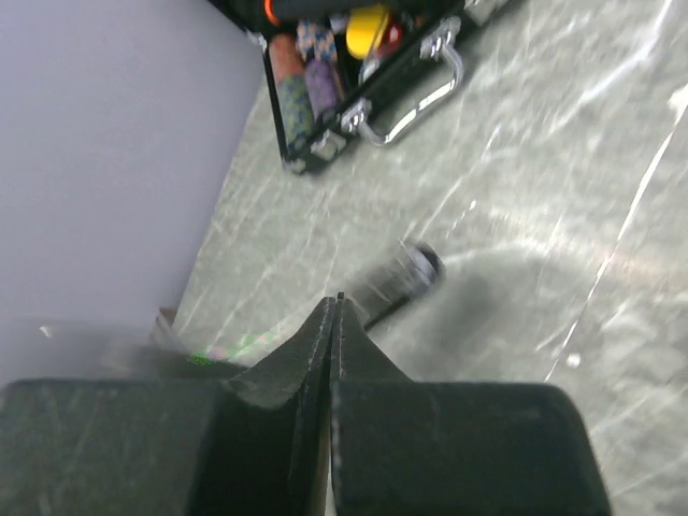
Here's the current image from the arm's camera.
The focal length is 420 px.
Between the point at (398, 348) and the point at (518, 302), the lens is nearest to the point at (518, 302).
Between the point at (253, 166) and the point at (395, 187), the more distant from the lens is the point at (253, 166).
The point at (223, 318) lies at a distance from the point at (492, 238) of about 372 mm.
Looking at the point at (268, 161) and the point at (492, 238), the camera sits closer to the point at (492, 238).
